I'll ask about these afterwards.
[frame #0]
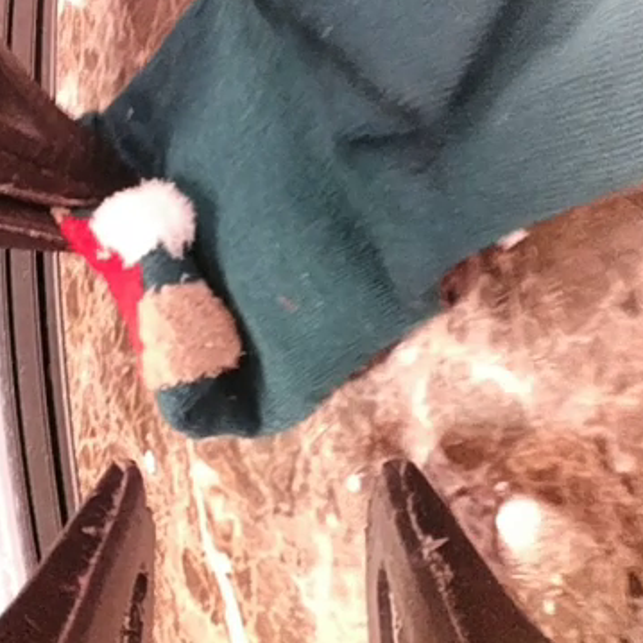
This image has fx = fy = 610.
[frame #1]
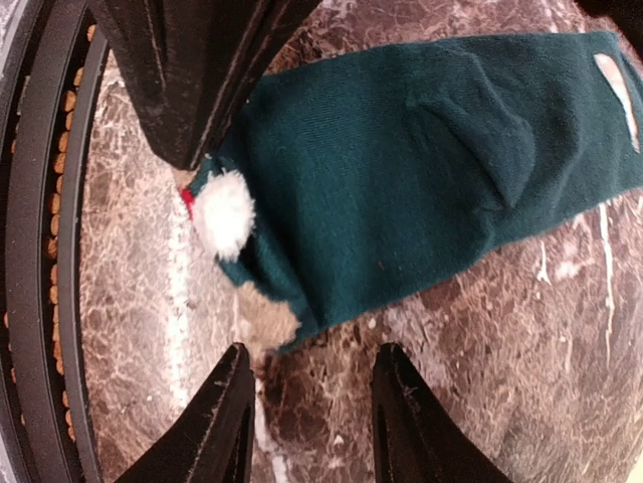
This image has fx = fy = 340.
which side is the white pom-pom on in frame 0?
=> Left
